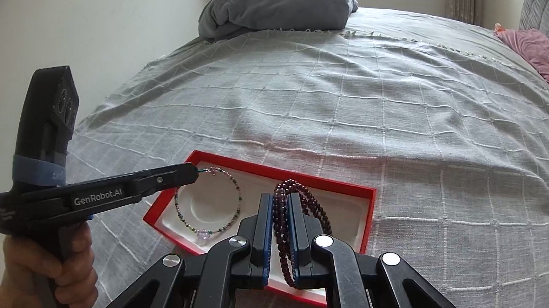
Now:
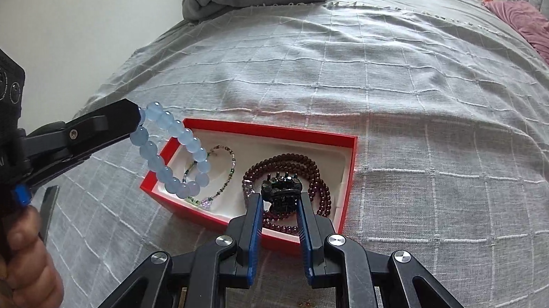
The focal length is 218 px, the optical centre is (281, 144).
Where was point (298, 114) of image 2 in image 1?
[312, 154]
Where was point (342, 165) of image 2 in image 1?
[358, 217]
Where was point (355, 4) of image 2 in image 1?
[372, 34]
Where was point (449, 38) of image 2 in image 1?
[464, 73]
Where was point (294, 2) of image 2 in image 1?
[311, 28]
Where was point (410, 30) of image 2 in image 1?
[427, 64]
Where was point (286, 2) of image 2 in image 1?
[303, 28]
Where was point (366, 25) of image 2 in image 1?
[383, 57]
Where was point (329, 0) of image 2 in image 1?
[346, 28]
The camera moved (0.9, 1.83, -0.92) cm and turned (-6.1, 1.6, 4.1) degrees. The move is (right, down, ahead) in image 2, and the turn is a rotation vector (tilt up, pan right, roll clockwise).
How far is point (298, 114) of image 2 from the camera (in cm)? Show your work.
Match in image 1: (312, 154)
Lens distortion: small
Without the rotation = (312, 154) rotated by (6.1, -1.6, -4.1) degrees = (306, 129)
Shift in y = 129 - 114 = 15 px
Pixels from centre = 129 - 144 = -15 px
Depth = (focal length · move down - pixels from centre · move ahead) / shift = (218 · 1.83 - (-15) · (-0.92)) / 15 = (398.94 - 13.8) / 15 = 385.14 / 15 = 25.7 cm
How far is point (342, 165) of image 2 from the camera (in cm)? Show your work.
Match in image 1: (358, 217)
Lens distortion: too large to triangulate
Depth by eye ≈ 16.4 cm
